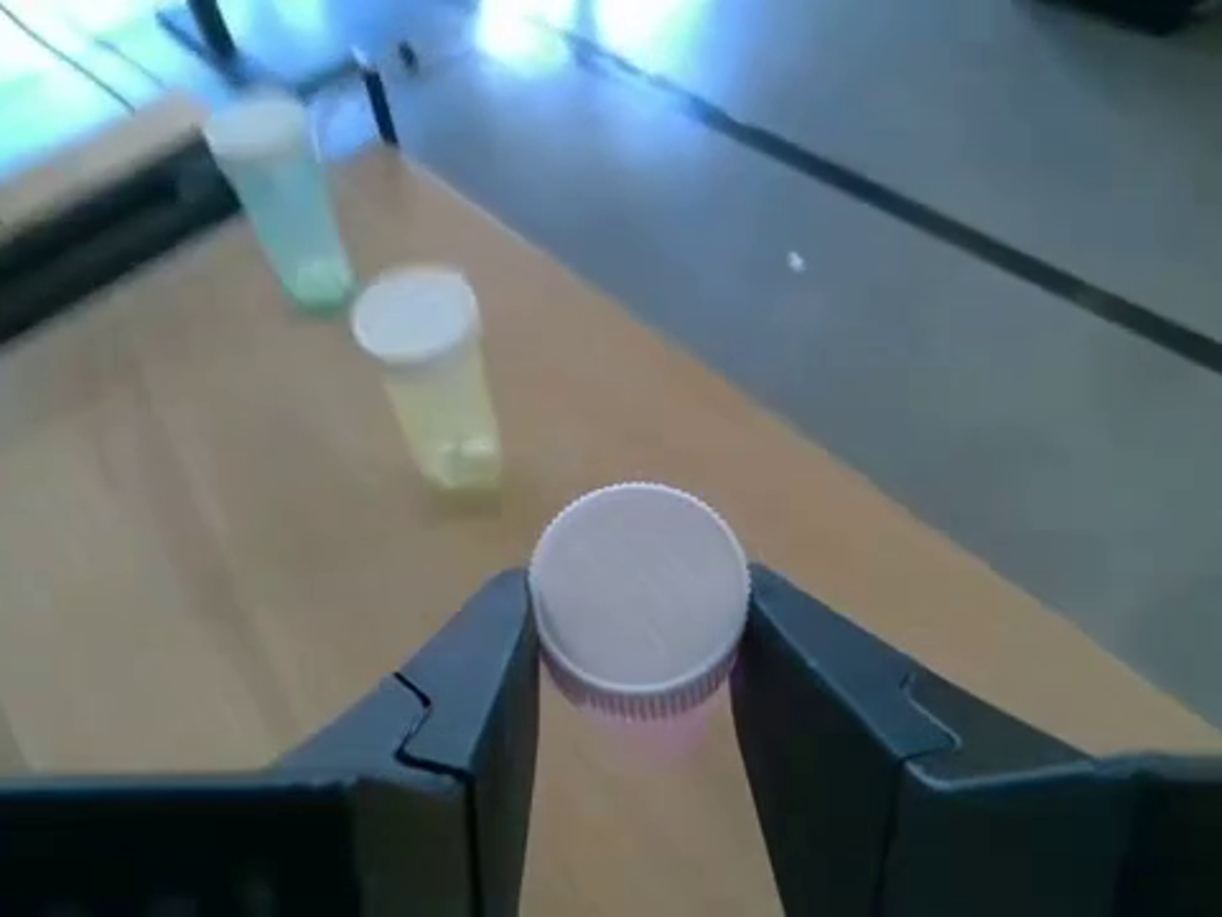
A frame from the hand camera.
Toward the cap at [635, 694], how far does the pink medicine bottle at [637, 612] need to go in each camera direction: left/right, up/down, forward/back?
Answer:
left by 0.001 metres, down by 0.008 metres, back by 0.004 metres
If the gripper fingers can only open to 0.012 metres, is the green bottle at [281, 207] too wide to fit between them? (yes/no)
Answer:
yes
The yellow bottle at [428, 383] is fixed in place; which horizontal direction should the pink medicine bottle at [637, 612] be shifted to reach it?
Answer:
left
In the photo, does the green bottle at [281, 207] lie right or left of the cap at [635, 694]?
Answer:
left
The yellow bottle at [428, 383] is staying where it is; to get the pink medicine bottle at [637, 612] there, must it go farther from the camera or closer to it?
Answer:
farther
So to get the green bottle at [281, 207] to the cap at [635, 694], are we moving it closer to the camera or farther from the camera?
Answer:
closer
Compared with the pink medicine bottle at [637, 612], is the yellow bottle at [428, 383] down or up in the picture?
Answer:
up
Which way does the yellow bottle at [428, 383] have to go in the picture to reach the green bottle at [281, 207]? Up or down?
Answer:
up
